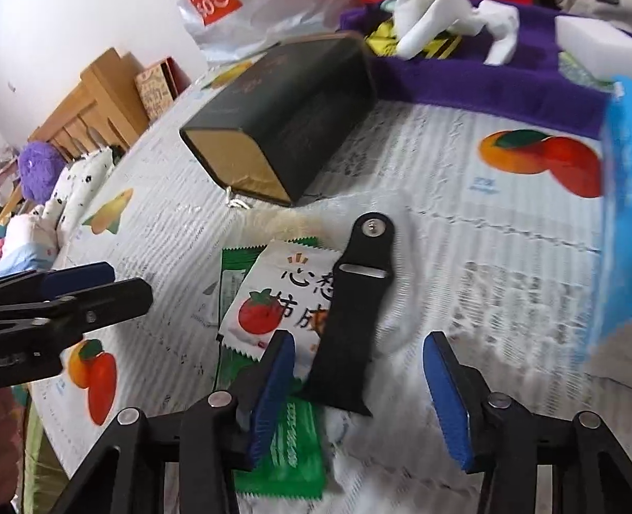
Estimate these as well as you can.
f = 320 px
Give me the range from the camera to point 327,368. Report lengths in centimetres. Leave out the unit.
12.3
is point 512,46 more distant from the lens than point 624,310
Yes.
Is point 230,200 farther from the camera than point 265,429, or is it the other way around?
point 230,200
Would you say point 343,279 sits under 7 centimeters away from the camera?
No.
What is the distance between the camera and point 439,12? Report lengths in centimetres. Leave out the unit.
16.3
